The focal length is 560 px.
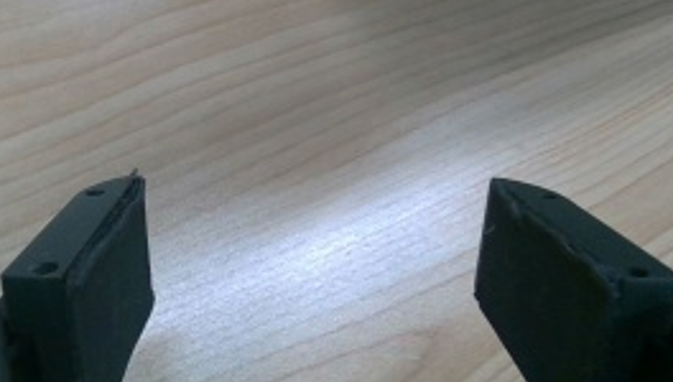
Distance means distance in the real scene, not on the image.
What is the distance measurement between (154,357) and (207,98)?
79mm

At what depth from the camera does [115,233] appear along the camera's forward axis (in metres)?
0.083

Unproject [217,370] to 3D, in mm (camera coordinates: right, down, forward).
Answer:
(-28, 42, 125)

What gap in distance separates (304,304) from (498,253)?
0.184 feet

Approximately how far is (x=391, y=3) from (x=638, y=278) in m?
0.158

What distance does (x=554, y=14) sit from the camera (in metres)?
0.227

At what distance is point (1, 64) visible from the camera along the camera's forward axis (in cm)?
15.4

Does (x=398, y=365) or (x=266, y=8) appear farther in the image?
(x=266, y=8)

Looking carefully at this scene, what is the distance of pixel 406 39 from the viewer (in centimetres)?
19.9

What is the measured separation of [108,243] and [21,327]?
17mm

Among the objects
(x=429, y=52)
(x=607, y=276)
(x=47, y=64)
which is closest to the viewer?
(x=607, y=276)

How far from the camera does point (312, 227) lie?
5.94 inches

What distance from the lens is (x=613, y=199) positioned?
0.598 feet

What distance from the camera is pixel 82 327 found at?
0.229 ft

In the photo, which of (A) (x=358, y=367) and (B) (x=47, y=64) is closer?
(A) (x=358, y=367)

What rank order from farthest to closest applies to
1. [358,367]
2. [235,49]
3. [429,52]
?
1. [429,52]
2. [235,49]
3. [358,367]

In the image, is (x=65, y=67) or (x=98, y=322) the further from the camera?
(x=65, y=67)

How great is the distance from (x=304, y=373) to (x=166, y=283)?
0.040m

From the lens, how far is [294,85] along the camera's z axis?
17.6 cm

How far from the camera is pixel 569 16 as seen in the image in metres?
0.228

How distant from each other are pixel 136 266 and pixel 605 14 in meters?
0.215

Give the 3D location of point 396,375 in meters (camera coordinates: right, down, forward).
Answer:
(0.014, 0.045, 0.135)

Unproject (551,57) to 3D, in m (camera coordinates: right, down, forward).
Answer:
(0.077, -0.048, 0.212)
